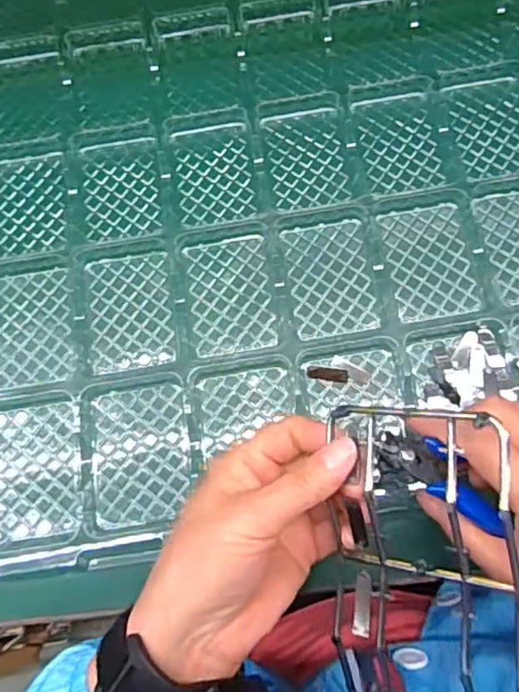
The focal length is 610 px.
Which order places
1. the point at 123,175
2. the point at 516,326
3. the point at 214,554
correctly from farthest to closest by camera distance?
1. the point at 123,175
2. the point at 516,326
3. the point at 214,554

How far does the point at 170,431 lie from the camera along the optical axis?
0.410 m

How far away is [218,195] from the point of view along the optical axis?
0.442 metres

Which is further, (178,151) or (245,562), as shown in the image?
(178,151)

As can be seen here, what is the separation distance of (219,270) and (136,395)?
0.334 ft

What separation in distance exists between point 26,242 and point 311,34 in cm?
27.8

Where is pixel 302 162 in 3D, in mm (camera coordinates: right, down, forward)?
(33, -142, 442)

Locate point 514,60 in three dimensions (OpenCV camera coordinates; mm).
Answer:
(196, -221, 430)

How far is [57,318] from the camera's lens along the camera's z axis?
43.3 cm

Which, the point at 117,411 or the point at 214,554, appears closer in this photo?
the point at 214,554

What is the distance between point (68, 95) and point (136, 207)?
0.112 meters

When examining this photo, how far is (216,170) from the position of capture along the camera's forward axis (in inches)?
17.56

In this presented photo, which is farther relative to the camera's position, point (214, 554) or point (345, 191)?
point (345, 191)

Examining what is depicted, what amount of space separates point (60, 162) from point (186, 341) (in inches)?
6.92

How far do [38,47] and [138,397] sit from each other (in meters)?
0.302

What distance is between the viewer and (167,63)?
0.470m

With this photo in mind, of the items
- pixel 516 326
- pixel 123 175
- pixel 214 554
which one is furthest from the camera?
pixel 123 175

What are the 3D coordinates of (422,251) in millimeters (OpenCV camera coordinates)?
(117, -70, 423)

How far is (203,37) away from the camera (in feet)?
1.556

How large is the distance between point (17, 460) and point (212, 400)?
13.2 cm

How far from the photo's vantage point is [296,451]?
329mm

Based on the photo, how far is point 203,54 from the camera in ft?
1.544

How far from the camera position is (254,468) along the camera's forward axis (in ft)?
1.073
